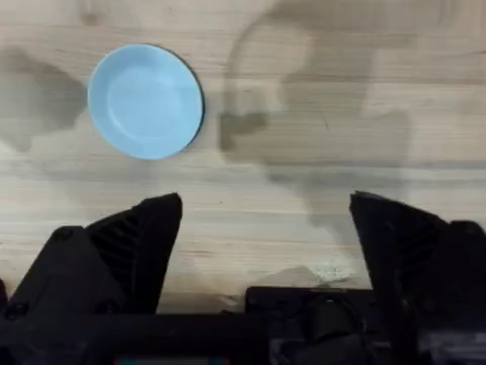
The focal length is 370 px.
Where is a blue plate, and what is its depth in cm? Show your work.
Pixel: (146, 101)
Edges: (87, 101), (204, 101)
Apparent span = 204 − 87 = 117 px
Actual span ≈ 11.7 cm
Distance from the camera = focal length × actual span / apparent span = 370 × 11.7 / 117 = 37.0 cm
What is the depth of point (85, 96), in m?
0.377
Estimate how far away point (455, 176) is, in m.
0.398
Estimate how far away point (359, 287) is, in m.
0.445
